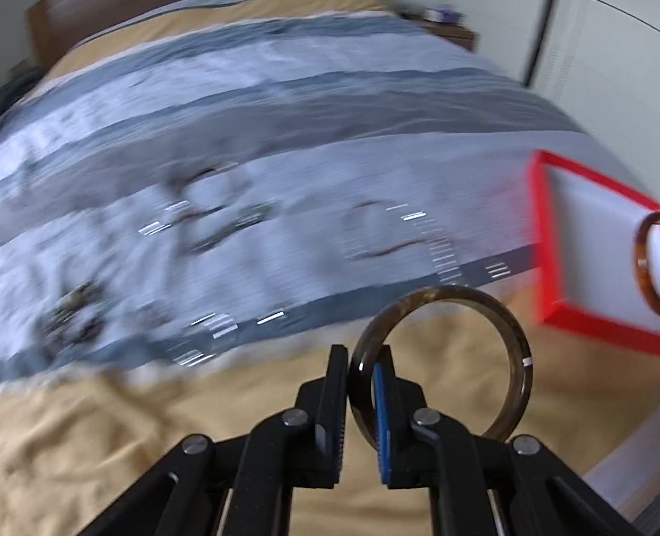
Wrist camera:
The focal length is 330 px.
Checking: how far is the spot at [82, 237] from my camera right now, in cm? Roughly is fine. Roughly 28 cm.
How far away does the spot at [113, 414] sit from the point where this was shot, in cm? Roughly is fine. Looks like 18 cm.
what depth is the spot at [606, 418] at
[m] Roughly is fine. That's 0.16 m.
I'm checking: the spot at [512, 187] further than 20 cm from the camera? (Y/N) Y.
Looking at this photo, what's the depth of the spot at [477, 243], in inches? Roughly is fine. I'd estimate 10 in.
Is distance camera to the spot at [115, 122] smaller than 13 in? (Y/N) N.
